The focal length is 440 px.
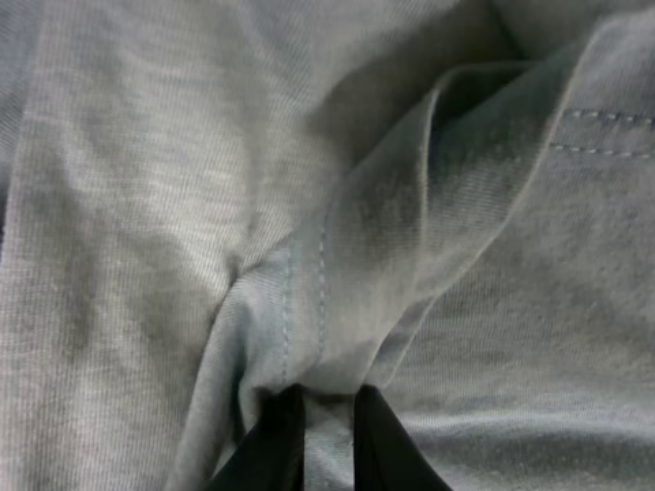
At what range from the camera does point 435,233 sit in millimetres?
73

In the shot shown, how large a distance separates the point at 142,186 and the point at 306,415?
0.054 meters

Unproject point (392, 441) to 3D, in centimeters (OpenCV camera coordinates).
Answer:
(1.0, 3.0, 6.7)

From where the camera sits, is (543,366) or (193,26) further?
(543,366)

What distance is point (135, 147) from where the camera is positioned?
0.070 metres

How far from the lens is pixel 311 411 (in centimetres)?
9.0

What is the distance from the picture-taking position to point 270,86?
0.069 meters

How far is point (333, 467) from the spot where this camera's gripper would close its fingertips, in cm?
1.5

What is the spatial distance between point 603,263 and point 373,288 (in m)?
0.046

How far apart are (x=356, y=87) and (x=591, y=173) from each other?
0.147 feet

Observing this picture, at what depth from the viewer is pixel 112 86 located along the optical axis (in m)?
0.067

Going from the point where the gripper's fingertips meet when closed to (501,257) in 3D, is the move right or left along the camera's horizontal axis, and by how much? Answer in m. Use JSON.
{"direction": "right", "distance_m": 0.033}

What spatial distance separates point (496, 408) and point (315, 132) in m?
0.069

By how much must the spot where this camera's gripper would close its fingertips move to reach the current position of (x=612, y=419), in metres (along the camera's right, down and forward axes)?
(0.065, 0.006, 0.005)

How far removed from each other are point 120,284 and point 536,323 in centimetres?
7.8

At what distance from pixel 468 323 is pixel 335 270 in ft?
0.100

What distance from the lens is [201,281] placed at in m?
0.081

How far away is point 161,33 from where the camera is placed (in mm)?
65

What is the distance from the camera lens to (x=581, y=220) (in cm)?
8.1

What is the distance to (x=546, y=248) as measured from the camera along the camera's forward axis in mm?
83

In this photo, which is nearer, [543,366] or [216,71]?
[216,71]

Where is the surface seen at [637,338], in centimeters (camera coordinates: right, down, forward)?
(6.3, 1.9, 8.8)

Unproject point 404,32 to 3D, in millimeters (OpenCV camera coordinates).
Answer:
(12, -32, 67)
